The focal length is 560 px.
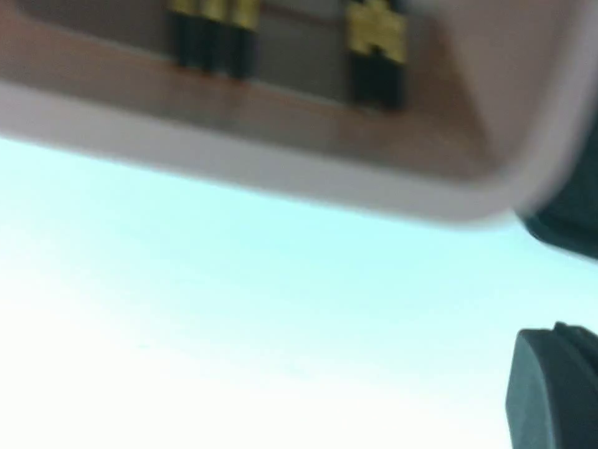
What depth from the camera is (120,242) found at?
0.808ft

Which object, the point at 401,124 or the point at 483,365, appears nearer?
the point at 401,124

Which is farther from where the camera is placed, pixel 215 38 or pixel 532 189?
pixel 215 38

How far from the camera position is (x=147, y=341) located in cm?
25.3

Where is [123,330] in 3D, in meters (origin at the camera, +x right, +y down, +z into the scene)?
(-0.076, 0.046, 0.251)

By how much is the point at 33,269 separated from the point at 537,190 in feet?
0.66

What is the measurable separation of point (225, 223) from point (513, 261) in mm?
143

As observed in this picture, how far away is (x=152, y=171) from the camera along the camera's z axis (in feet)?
0.80

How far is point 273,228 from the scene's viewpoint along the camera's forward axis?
0.26 metres

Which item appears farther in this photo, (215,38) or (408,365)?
(408,365)

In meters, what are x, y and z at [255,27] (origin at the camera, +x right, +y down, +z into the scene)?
(-0.018, -0.083, 0.239)

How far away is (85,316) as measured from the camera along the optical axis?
248mm

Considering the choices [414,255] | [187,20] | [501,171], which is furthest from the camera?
[414,255]

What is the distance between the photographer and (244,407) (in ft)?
0.86

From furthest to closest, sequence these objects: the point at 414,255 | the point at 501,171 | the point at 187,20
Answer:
the point at 414,255 → the point at 187,20 → the point at 501,171

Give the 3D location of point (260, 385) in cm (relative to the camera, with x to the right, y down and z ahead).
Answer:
(-1.8, 7.5, 26.3)

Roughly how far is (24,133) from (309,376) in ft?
0.55

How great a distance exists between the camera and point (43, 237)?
24.1 centimetres

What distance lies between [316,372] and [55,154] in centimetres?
14.9

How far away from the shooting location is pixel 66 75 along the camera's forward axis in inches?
7.37

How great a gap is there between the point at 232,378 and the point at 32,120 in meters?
0.15

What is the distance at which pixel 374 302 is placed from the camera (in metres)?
0.27

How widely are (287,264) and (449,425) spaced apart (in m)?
0.12
